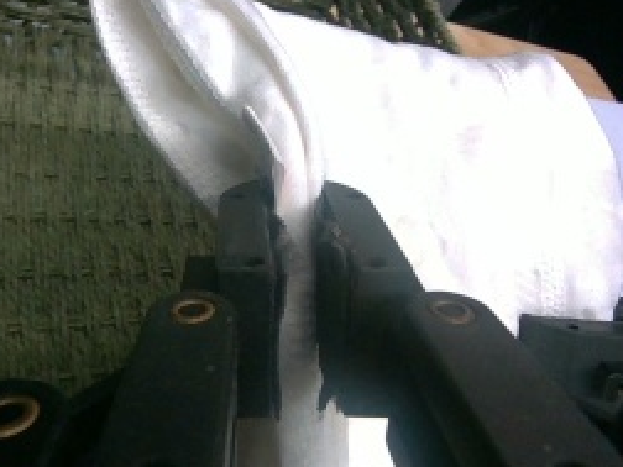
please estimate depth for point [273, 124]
97 millimeters
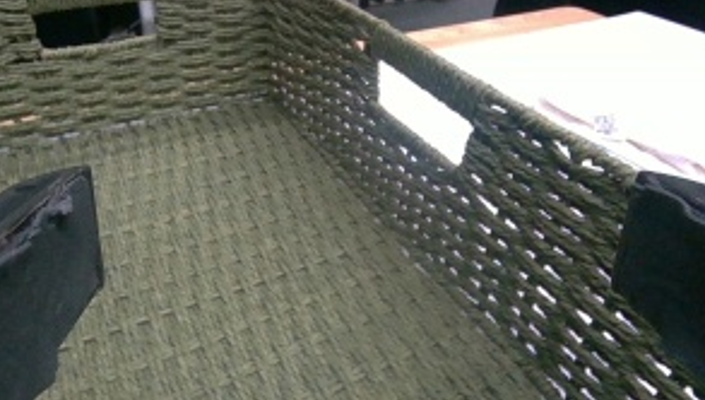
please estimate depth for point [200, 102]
409 millimeters
